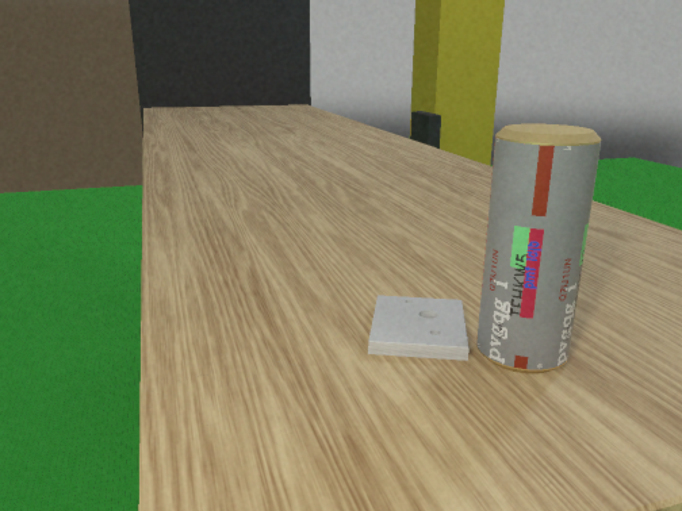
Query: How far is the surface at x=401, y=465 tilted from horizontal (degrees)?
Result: Around 0°
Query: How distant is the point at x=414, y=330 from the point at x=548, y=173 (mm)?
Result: Around 127 millimetres
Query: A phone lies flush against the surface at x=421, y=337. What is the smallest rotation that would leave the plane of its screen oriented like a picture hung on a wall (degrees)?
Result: Around 89°
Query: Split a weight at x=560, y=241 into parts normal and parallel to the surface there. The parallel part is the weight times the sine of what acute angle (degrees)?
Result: Around 90°
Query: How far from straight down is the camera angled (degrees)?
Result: Around 71°
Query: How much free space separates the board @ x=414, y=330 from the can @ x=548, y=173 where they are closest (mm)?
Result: Around 6 millimetres
